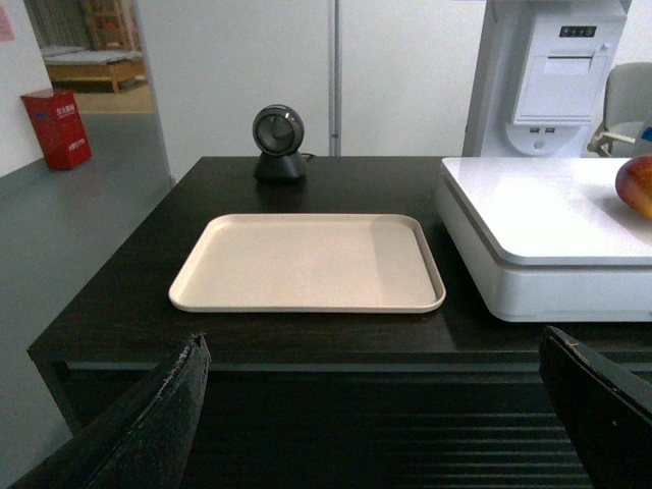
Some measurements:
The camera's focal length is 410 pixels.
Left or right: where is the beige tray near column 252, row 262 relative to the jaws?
left
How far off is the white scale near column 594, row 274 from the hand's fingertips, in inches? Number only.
13.7
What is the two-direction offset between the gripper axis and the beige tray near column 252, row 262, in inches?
left by 4.4 / down by 7.9
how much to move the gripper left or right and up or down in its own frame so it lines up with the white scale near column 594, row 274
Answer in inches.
right by 8.8 / down by 5.2
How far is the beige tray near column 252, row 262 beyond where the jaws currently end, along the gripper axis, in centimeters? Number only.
36.4
